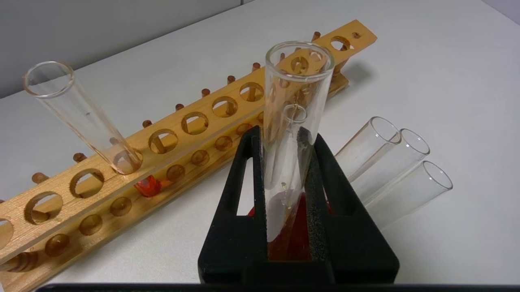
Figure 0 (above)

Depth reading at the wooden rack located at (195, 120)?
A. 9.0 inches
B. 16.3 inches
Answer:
A
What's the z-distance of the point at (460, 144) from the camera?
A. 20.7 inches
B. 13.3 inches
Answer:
B
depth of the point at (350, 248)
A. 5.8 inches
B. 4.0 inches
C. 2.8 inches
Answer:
C
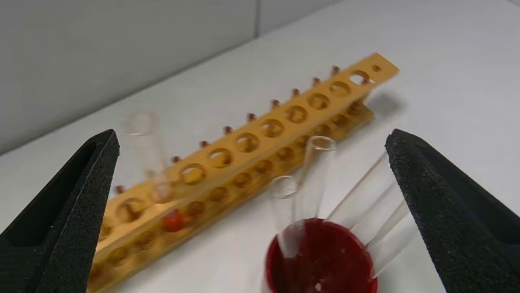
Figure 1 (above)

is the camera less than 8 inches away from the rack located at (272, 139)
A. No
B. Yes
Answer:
A
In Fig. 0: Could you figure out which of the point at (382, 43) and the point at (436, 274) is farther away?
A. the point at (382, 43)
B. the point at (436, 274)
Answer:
A
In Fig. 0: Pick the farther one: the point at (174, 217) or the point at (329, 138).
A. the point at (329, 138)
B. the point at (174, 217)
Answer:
A
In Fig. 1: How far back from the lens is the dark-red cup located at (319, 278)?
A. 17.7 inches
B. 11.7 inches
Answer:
B
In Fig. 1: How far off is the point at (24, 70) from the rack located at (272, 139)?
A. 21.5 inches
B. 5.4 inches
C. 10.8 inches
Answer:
C
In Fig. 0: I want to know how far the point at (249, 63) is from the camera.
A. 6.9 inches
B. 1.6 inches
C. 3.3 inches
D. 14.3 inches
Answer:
D
